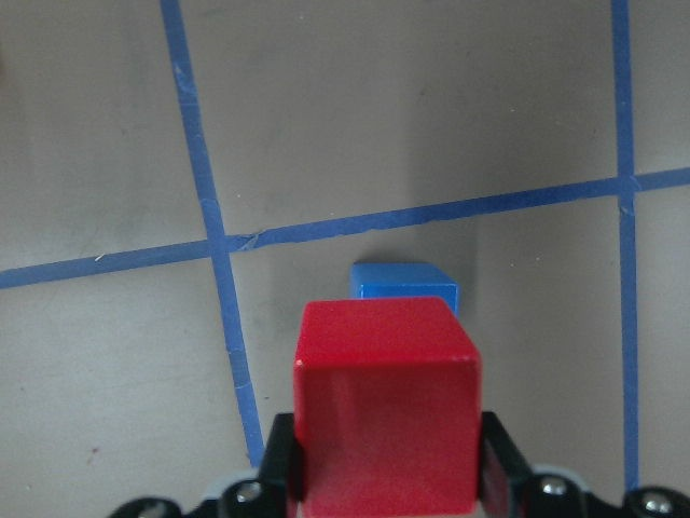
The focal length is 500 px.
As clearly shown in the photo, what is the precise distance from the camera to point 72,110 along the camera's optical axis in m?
0.26

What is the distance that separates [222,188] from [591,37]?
21.6 cm

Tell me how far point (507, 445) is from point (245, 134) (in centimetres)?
20.3

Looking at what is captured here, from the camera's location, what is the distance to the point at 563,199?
28.7 cm

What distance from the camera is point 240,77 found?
0.26m

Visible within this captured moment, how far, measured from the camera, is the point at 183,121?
26.4 cm

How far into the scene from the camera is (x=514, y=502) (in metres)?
0.11

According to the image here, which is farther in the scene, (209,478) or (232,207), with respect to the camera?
(209,478)

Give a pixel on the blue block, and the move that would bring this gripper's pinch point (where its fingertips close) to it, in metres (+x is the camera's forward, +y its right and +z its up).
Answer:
(406, 285), offset (0.081, 0.017, 0.045)

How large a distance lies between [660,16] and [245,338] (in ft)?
0.96

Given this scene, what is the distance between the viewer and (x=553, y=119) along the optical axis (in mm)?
278

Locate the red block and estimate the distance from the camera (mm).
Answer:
(387, 403), 134 mm

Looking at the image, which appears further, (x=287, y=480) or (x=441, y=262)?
(x=441, y=262)

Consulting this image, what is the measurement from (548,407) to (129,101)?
0.983ft

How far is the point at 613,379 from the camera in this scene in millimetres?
312

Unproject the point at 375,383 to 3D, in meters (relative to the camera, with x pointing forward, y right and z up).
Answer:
(0.133, 0.008, -0.033)

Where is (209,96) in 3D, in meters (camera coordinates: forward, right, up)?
(0.263, -0.072, 0.085)

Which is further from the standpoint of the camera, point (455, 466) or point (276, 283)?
point (276, 283)

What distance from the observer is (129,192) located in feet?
0.88
